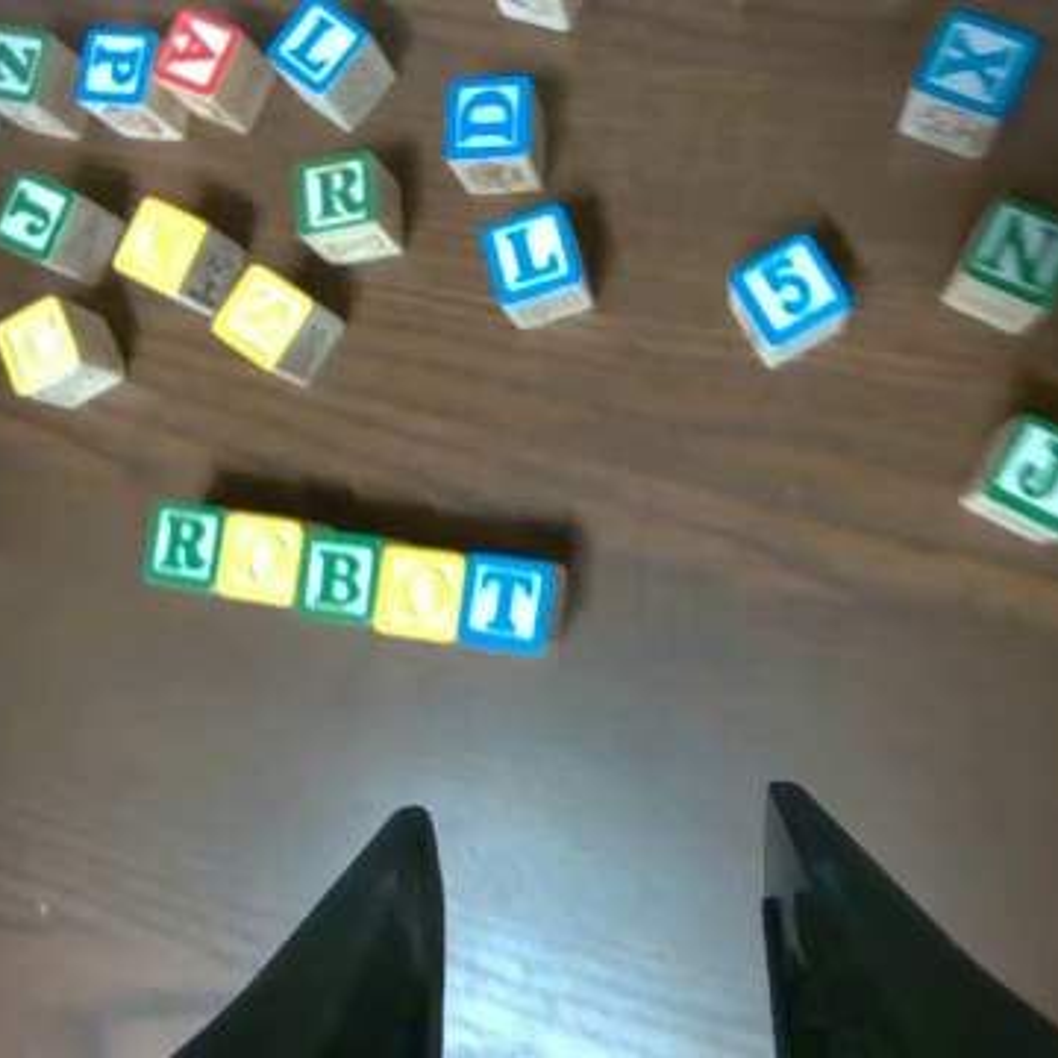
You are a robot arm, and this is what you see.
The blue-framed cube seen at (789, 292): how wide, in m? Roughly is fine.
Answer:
0.04 metres
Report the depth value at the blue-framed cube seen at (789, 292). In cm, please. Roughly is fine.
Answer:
31 centimetres
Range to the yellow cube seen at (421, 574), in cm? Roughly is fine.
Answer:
33 centimetres
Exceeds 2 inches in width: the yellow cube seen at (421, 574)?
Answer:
no
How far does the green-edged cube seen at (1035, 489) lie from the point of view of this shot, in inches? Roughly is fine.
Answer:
12 inches
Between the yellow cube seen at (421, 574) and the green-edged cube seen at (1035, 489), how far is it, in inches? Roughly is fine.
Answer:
8 inches
